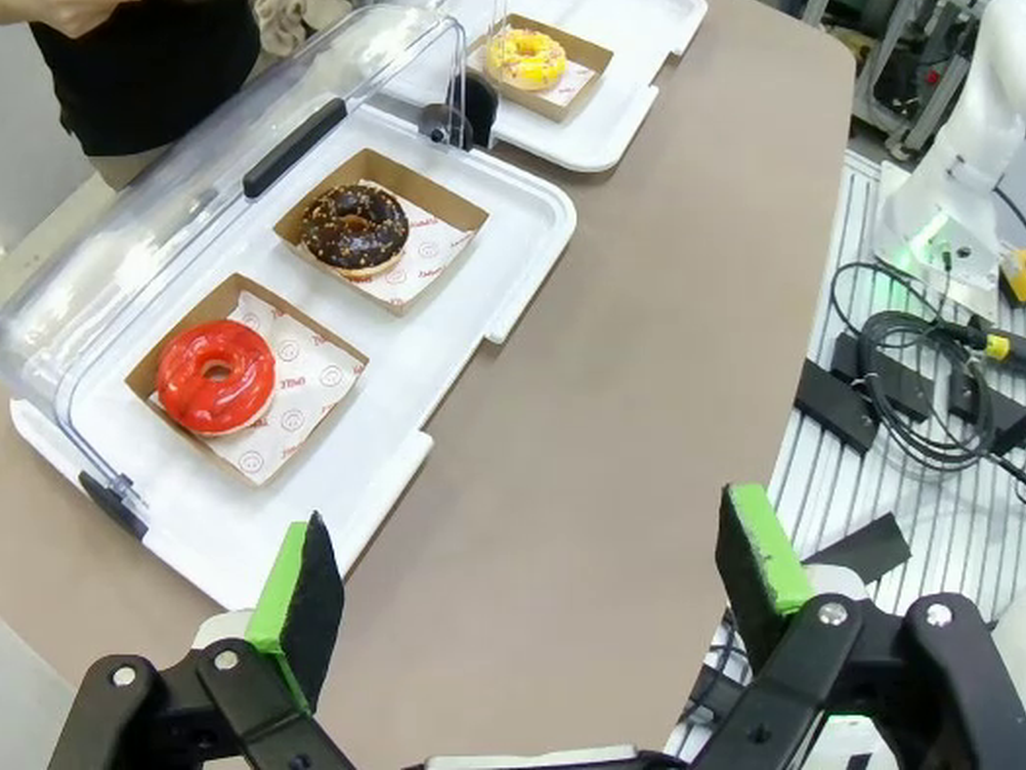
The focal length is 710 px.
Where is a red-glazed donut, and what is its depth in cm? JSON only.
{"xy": [217, 368], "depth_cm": 50.9}
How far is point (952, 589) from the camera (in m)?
0.62
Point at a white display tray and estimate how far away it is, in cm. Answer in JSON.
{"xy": [217, 526], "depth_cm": 46.2}
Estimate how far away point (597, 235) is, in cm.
65.6
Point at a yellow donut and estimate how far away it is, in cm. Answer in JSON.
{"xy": [526, 57], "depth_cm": 75.7}
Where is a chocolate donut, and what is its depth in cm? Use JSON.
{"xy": [356, 227], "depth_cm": 59.7}
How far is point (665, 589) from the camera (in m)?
0.47
